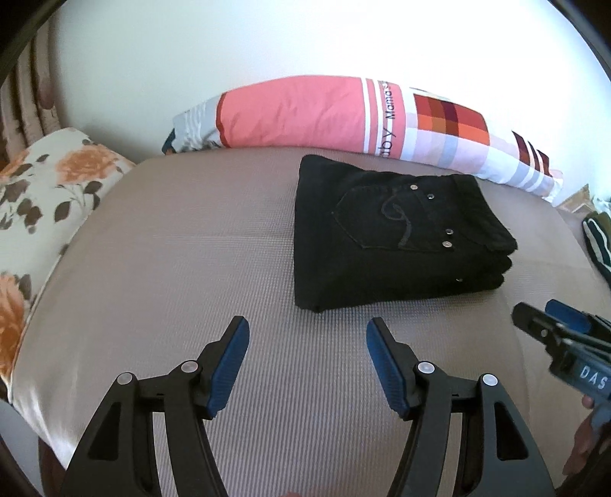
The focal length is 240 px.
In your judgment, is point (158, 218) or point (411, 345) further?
point (158, 218)

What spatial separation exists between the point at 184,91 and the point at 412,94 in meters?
0.516

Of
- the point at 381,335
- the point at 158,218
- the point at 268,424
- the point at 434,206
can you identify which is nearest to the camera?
the point at 381,335

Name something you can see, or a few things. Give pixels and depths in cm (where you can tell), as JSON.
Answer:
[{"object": "beige mattress", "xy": [172, 249], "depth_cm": 26.3}, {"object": "floral cushion", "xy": [42, 199]}, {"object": "dark striped cloth", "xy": [598, 241]}]

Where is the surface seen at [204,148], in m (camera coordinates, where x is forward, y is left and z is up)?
(0.450, 0.227, 0.246)

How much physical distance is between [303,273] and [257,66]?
466 millimetres

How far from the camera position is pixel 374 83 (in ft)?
1.134

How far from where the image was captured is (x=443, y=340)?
0.189 meters

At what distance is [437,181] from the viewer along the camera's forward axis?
0.936ft

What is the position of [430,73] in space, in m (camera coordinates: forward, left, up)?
(0.327, -0.263, 0.388)

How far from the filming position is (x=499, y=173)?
370 millimetres

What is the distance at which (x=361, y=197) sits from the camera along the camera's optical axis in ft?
0.928

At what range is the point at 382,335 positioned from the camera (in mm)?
95

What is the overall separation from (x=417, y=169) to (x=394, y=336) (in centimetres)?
34.8

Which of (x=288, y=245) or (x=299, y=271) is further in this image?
(x=288, y=245)

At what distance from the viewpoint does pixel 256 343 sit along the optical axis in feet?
0.632

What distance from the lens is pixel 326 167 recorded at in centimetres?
30.1

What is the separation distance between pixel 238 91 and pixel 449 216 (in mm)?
458
